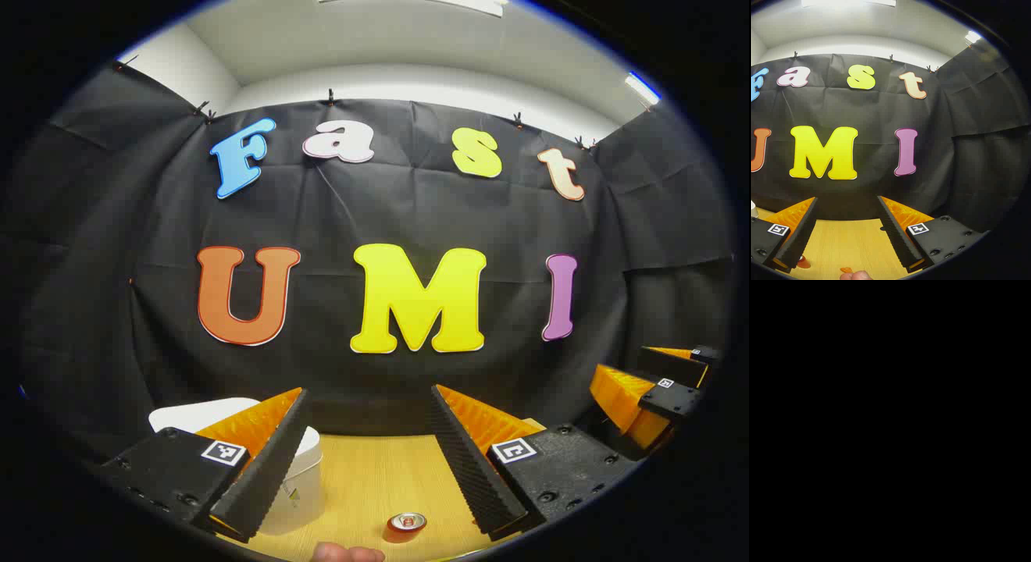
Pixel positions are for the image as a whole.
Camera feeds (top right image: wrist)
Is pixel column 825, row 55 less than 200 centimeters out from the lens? yes
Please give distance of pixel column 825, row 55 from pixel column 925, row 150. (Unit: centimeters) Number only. 110.4
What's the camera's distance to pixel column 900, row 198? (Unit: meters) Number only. 0.714
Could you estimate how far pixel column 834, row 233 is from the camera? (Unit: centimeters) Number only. 43.9
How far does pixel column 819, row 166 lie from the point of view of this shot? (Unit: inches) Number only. 20.4
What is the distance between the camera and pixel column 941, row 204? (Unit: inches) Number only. 31.9
